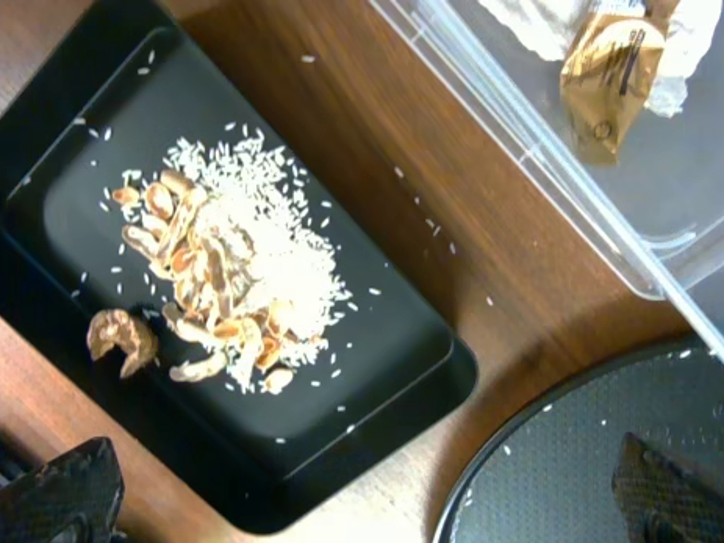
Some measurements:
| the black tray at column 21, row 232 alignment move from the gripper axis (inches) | 8.4 left and 1.4 down |
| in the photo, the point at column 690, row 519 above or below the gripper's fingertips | below |
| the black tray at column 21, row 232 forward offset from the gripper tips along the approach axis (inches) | 8.6 |
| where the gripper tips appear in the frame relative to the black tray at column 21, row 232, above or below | below |
